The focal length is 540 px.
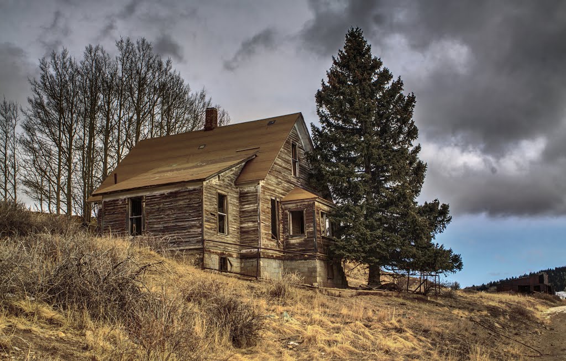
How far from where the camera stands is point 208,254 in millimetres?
22516

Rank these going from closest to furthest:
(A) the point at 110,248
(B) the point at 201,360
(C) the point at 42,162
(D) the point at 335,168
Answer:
1. (B) the point at 201,360
2. (A) the point at 110,248
3. (D) the point at 335,168
4. (C) the point at 42,162

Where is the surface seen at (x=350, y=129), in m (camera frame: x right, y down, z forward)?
(3.52, -2.67, 28.19)

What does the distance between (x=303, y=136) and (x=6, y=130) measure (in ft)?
66.7

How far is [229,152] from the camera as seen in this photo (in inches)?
1120

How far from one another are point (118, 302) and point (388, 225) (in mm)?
17976

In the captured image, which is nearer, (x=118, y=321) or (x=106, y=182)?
(x=118, y=321)

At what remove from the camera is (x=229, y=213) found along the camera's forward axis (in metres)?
24.8

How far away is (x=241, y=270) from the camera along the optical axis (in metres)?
24.7

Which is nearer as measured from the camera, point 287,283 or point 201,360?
point 201,360

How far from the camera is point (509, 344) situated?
17.0 metres

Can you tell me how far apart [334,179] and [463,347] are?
42.3ft

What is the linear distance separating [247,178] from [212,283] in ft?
42.1

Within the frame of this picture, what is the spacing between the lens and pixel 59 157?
33750 mm

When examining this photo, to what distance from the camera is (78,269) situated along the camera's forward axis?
1021 centimetres

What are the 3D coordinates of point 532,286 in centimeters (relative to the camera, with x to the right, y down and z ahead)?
(1884, 797, 4091)

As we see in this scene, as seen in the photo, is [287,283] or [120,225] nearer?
[287,283]

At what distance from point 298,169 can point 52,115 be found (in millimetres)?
16225

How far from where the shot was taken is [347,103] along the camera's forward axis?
28234 millimetres

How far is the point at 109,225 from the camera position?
24.7 meters

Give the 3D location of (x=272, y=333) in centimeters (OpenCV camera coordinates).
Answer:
(-24, 359, 1271)

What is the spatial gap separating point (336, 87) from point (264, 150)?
509 centimetres

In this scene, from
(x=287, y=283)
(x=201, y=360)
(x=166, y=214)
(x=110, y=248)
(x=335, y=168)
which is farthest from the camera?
(x=335, y=168)
